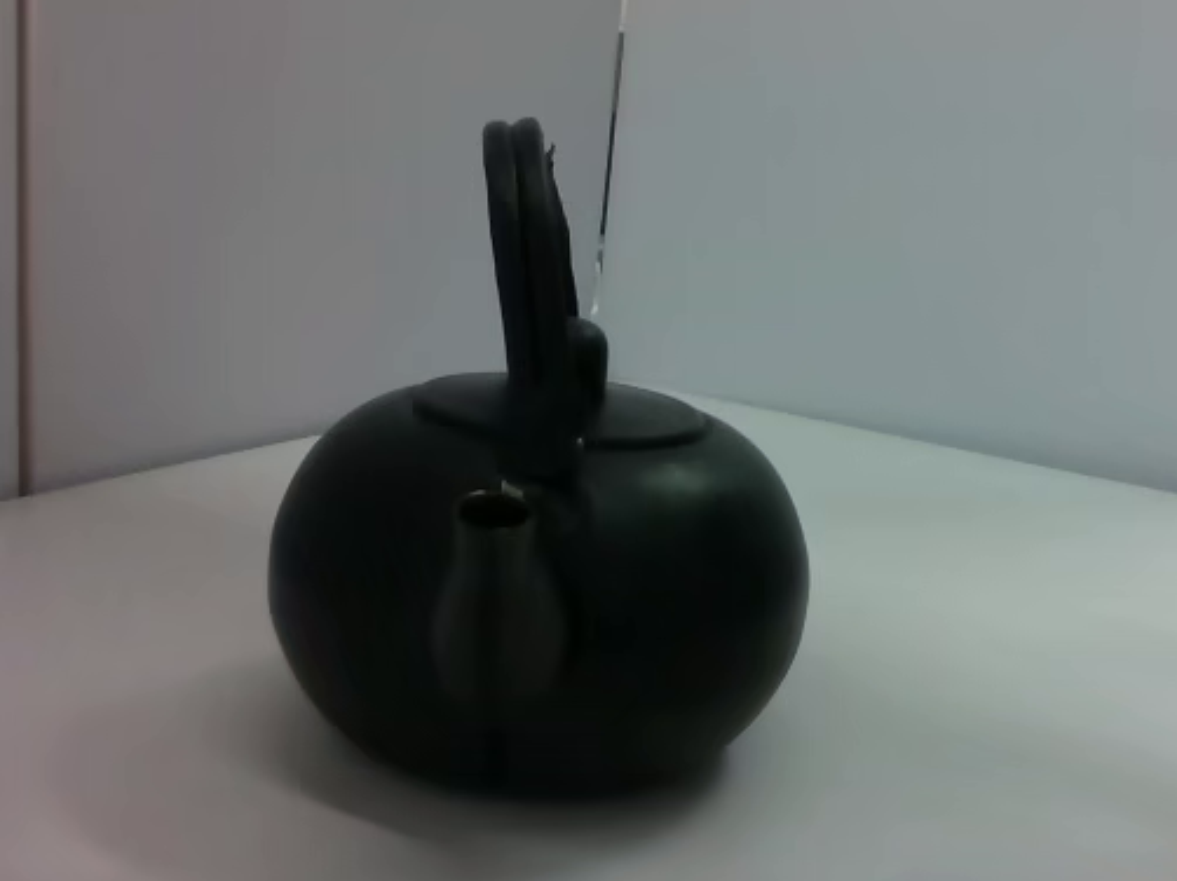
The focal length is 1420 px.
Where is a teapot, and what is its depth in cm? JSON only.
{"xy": [540, 565], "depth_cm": 27.2}
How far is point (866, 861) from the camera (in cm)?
33.3
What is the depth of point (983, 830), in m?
0.355
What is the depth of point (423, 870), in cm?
30.8
